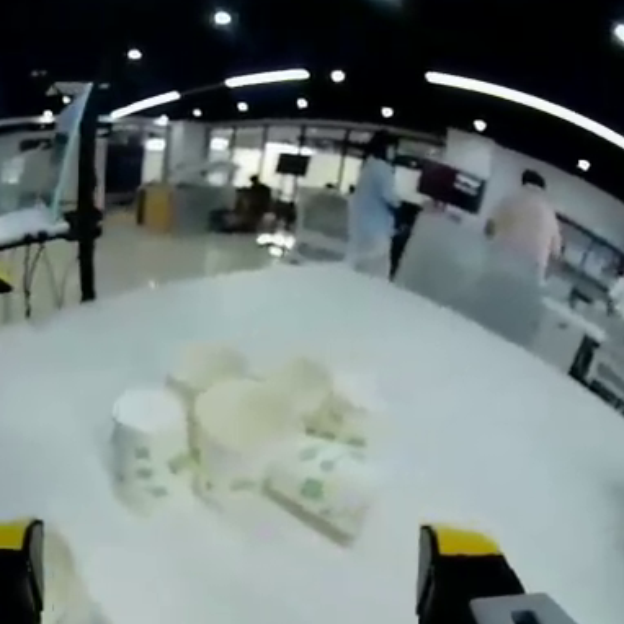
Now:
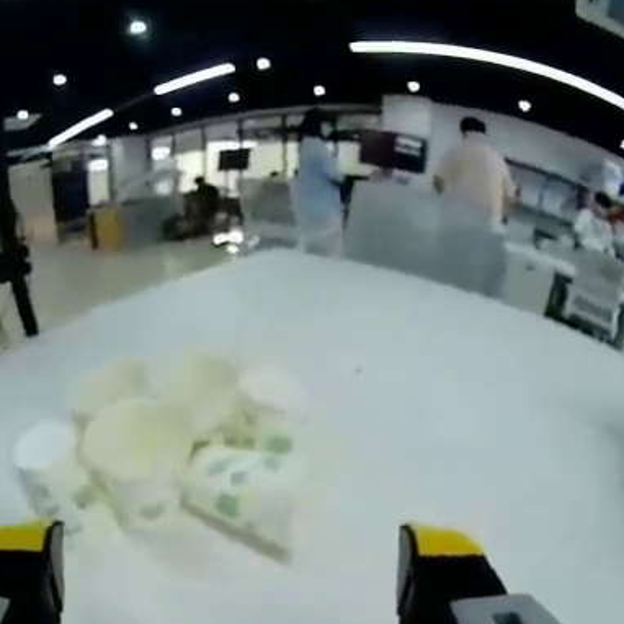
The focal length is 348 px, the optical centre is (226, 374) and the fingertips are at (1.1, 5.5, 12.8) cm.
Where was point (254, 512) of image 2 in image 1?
[335, 498]
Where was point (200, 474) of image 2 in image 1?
[293, 457]
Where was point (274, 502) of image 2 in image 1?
[355, 492]
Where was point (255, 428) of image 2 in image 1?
[339, 425]
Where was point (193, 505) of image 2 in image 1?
[272, 486]
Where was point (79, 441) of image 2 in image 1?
[188, 410]
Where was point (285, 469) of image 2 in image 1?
[368, 463]
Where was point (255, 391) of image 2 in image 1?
[347, 393]
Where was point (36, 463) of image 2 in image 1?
[140, 424]
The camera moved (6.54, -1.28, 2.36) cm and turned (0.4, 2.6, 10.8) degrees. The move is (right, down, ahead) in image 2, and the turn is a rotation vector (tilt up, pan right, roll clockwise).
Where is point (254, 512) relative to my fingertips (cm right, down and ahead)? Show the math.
In image 1: (335, 498)
Lens distortion: too large to triangulate
Depth: about 20.6 cm
Right of the camera: about 1.7 cm
Down from the camera: about 8.7 cm
From the fingertips = (right, down, depth) - fingertips = (1.7, 8.7, 20.6) - (1.1, 5.5, 12.8) = (0.6, 3.2, 7.8) cm
Is that point where the fingertips would close? no
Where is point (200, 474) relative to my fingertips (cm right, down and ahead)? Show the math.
In image 1: (293, 457)
Lens distortion: small
Without the rotation = (293, 457) rotated by (-0.4, -2.6, -10.8) degrees = (291, 446)
Shift in x = 291 - 200 = 91 px
Pixels from centre = 291 - 226 = 65 px
Depth = (focal length * move right - pixels from centre * move ahead) / shift = (348 * 6.54 - 65 * 2.36) / 91 = (2275.92 - 153.4) / 91 = 2122.52 / 91 = 23.3 cm
Right of the camera: about -1.8 cm
Down from the camera: about 7.0 cm
From the fingertips = (right, down, depth) - fingertips = (-1.8, 7.0, 23.3) - (1.1, 5.5, 12.8) = (-2.9, 1.5, 10.5) cm
Is that point where the fingertips would close? no
